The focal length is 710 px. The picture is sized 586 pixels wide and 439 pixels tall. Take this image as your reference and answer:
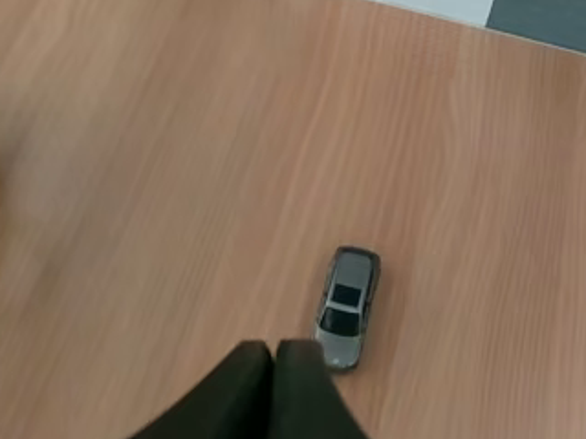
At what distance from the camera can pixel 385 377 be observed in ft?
1.20

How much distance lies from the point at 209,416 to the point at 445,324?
1.000 ft

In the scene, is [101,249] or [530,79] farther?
[530,79]

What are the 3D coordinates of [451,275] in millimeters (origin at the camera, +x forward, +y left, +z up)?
(389, -88, -31)

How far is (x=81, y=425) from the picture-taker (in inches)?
13.99

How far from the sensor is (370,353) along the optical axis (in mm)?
371

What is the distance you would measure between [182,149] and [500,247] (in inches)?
7.52

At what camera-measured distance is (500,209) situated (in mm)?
406

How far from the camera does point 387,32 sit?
1.482 feet

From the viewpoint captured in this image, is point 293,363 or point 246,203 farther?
point 246,203

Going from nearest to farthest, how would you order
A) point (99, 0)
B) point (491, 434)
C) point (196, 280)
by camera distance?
point (491, 434)
point (196, 280)
point (99, 0)

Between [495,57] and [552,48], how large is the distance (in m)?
0.04

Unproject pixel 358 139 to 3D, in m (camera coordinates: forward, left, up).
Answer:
(0.420, -0.039, 0.048)

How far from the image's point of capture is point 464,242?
397 mm

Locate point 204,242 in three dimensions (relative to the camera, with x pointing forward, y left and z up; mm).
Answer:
(393, 47, -12)

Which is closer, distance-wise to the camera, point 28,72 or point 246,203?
point 246,203

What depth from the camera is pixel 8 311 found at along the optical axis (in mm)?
376

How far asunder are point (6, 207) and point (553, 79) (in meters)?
0.34

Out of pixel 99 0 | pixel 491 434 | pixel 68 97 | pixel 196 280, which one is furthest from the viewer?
pixel 99 0

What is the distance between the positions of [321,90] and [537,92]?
0.14 meters

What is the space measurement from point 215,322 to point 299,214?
75 mm

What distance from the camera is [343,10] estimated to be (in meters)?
0.46

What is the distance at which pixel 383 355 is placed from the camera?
0.37 meters
